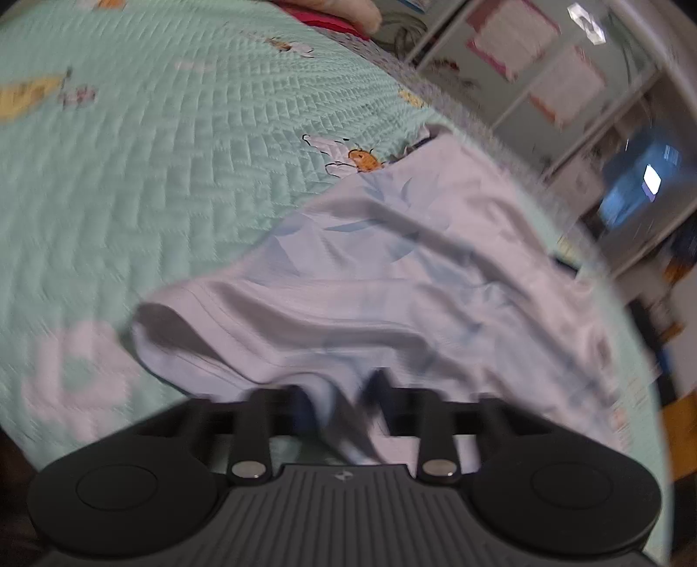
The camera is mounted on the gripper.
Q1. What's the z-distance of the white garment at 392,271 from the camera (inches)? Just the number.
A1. 9.1

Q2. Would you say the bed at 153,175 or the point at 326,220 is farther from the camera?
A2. point at 326,220

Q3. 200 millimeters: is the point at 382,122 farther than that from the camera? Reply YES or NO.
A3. YES.

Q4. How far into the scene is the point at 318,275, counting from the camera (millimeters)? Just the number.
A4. 187

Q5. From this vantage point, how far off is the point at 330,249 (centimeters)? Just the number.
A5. 20.7

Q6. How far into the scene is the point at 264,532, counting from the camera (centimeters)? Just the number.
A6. 4.2

